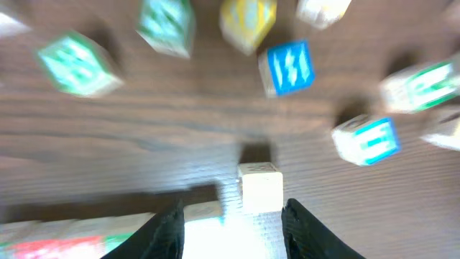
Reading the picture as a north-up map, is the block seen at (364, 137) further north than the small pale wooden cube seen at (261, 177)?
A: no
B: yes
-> B
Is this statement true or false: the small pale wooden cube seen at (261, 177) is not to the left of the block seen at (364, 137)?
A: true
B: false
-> B
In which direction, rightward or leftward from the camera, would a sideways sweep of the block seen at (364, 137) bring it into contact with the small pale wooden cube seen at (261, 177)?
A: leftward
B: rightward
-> A
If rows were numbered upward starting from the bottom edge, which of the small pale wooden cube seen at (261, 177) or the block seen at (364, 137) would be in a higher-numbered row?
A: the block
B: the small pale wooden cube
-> A
